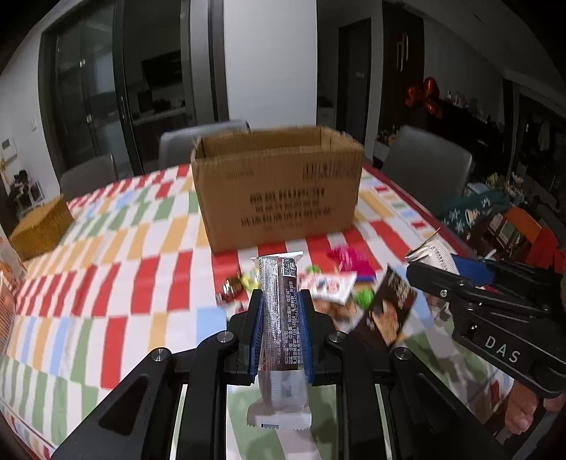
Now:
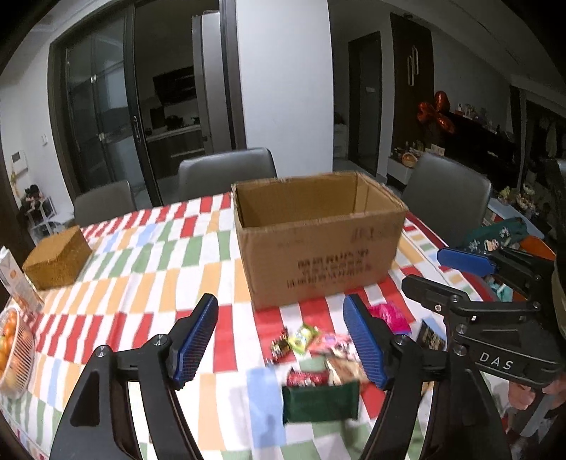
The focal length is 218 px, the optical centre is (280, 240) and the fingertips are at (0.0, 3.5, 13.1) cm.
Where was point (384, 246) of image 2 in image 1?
[341, 187]
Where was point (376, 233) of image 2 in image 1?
[330, 171]
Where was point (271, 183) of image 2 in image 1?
[235, 136]
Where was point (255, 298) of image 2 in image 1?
[211, 238]
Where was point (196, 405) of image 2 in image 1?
[146, 344]
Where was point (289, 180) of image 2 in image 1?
[252, 133]
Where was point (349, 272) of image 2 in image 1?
[306, 214]
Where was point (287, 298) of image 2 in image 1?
[243, 240]
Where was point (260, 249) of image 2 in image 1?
[211, 182]
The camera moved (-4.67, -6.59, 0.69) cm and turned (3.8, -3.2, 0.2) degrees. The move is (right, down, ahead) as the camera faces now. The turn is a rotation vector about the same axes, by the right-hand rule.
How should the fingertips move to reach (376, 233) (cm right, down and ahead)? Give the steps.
Match in image 1: (330, 171)
Lens distortion: too large to triangulate
Estimated depth ≈ 27.2 cm
Right of the camera ≈ 12.8 cm
Down from the camera ≈ -1.0 cm
From the fingertips = (right, down, depth) − fingertips = (12.8, -1.0, 27.2) − (0.0, 3.5, 13.1) = (12.8, -4.5, 14.1) cm
Would the fingertips close on that exact spot? no
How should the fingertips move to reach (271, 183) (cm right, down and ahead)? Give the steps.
Match in image 1: (235, 136)
Lens distortion: too large to triangulate
Estimated depth ≈ 35.7 cm
Right of the camera ≈ -1.4 cm
Down from the camera ≈ -9.6 cm
From the fingertips = (right, down, depth) − fingertips = (-1.4, -9.6, 35.7) − (0.0, 3.5, 13.1) = (-1.4, -13.1, 22.6) cm
Would the fingertips close on that exact spot? no
